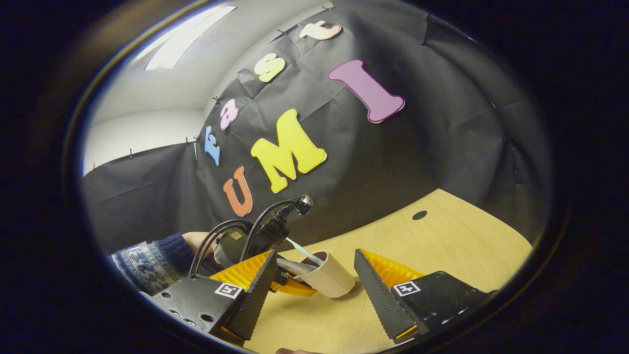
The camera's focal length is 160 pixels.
Input: Between point (338, 307) and point (414, 223), how much farther out is the latter in cm? Leave out the unit.
Output: 16.5
Input: Which of point (398, 89) and point (321, 297) is at the front, depth-wise?
Output: point (321, 297)
Input: How far is point (414, 223) away from point (365, 166) in cm? Leave out the unit.
Output: 28.9
